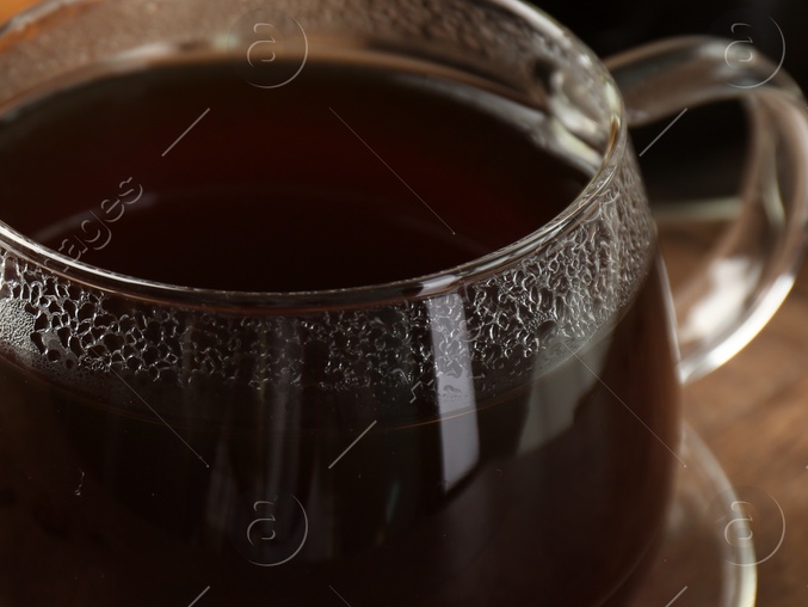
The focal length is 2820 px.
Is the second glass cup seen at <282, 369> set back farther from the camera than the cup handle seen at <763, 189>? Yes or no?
No
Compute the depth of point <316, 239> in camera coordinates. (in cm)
Roughly 36.2cm
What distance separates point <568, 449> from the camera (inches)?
Roughly 13.5in
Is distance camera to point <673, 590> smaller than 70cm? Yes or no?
Yes
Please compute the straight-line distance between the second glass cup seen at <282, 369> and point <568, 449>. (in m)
Roughly 0.040m
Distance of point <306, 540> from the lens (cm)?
Roughly 33.3cm
